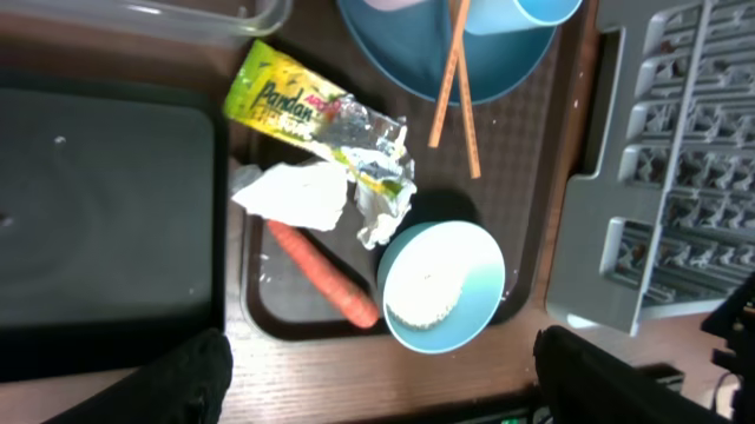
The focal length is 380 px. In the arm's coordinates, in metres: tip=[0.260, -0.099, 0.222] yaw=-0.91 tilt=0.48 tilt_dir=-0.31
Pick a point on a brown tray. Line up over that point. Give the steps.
Brown tray: pixel (501, 200)
Going straight down, the gripper lands at: (272, 212)
Error right in the image ≈ 0.232 m
Error up in the image ≈ -0.009 m (measured parallel to the ground, though from here the point appears above the landing spot)
Image right, in the arm's axes = (cos(yaw), sin(yaw)) = (cos(-0.91), sin(-0.91)) = (0.614, -0.790)
Image up, in the arm's axes = (-sin(yaw), cos(yaw)) = (0.790, 0.614)
Move = error right * image right + error up * image up = 0.232 * (0.614, -0.790) + (-0.009) * (0.790, 0.614) = (0.135, -0.189) m
Target = tip + move = (0.260, -0.099) + (0.135, -0.189) = (0.395, -0.288) m
Length of the move = sqrt(0.135^2 + (-0.189)^2) = 0.232 m
Already lined up (within 0.02 m)? 0.232 >= 0.02, so no
